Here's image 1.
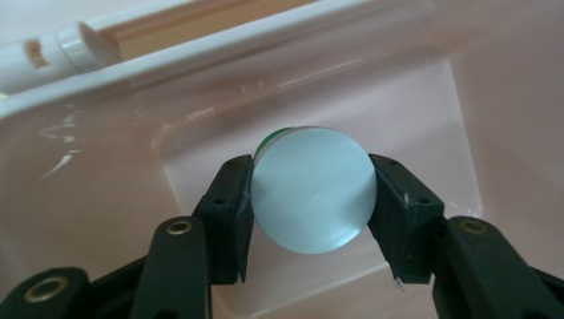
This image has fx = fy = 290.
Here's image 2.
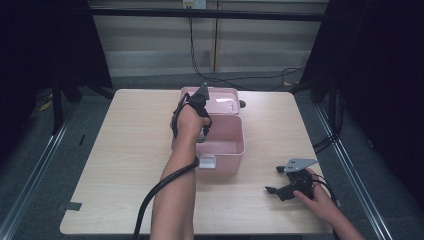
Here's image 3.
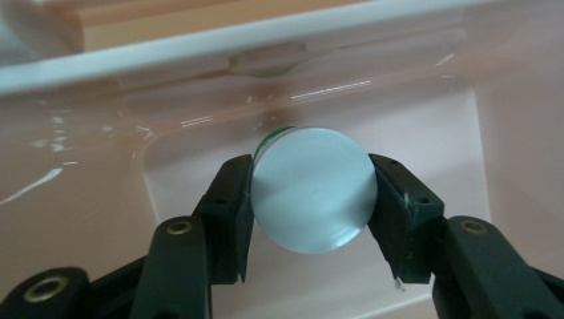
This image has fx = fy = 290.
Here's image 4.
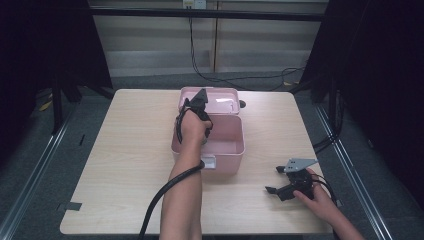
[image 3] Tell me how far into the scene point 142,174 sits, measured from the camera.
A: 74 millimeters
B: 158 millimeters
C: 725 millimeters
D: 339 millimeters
B

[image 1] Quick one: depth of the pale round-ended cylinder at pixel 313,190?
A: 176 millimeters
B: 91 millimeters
B

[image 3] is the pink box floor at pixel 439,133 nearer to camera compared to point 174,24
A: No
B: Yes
A

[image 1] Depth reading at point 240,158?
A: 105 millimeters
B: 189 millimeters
A

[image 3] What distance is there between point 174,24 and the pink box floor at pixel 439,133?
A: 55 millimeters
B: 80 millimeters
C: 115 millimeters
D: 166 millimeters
D

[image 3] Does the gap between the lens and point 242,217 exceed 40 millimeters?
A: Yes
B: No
A

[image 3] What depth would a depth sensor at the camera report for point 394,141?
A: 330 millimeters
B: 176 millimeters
B

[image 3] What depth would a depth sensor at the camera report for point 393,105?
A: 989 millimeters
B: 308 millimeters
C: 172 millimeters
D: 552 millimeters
C

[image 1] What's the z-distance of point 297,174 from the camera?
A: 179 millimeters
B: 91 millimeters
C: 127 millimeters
B

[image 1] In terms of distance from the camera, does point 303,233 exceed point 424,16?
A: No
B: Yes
A

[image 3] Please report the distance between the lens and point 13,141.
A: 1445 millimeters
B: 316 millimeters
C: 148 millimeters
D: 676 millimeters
C

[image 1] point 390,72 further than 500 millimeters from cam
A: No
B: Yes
A

